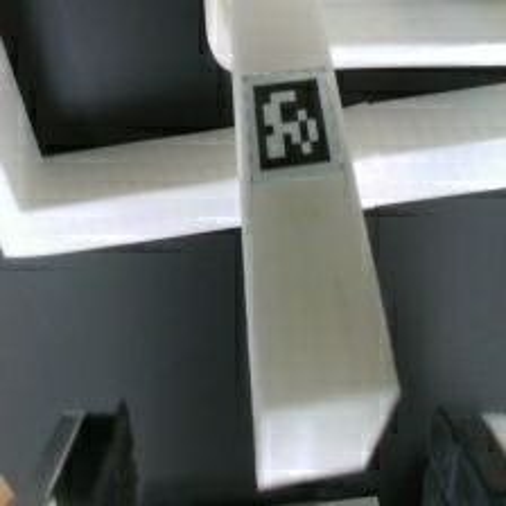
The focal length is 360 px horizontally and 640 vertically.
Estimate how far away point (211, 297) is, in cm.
28.4
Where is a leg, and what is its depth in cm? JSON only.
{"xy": [306, 294], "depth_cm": 8.6}
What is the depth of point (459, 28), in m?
0.182
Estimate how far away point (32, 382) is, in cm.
32.3
